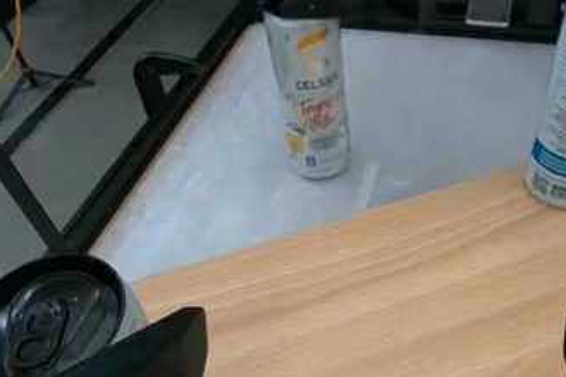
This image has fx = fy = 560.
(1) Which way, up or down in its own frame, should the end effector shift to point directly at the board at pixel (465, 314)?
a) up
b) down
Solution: b)
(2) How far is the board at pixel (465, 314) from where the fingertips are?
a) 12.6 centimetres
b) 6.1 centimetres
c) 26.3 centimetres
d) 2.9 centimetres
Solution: c)
